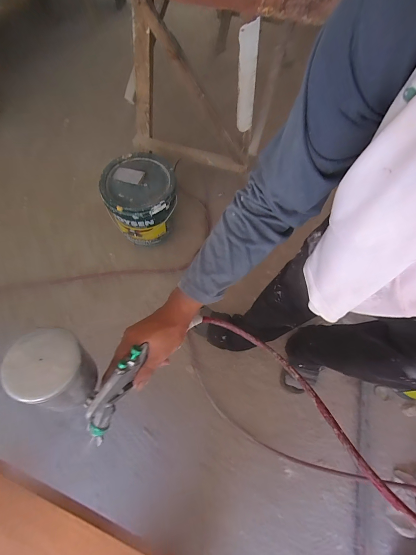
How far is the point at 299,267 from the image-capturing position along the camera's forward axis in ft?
2.36

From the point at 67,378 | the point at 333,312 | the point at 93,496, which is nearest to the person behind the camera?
the point at 67,378

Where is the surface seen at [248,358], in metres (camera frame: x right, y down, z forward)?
(0.160, 0.324, 1.125)

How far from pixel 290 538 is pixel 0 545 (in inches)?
34.82

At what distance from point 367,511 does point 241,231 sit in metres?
1.08

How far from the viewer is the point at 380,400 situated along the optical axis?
3.487ft

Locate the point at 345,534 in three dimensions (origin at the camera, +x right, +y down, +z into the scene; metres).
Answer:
(0.428, 0.804, 0.914)

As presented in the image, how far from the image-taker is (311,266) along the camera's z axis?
357mm

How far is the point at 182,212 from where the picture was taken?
1251 mm

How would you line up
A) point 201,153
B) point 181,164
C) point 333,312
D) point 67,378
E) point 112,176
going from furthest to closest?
point 181,164, point 201,153, point 112,176, point 333,312, point 67,378

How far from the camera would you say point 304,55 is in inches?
44.04

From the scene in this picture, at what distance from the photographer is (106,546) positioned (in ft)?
1.22

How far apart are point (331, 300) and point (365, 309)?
3.8 centimetres

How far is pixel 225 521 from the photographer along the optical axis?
910 millimetres

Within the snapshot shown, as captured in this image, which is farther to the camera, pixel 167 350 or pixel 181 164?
pixel 181 164

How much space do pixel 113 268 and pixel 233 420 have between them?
2.777 ft

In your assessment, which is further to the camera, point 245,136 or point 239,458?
point 245,136

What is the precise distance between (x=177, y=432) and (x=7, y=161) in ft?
5.53

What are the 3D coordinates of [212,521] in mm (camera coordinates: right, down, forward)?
(9, 784, 904)

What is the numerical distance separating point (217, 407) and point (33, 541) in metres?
0.74

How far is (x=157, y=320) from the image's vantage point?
0.39 m

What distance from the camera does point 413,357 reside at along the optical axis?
545 millimetres

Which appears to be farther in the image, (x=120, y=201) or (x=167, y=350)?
(x=120, y=201)
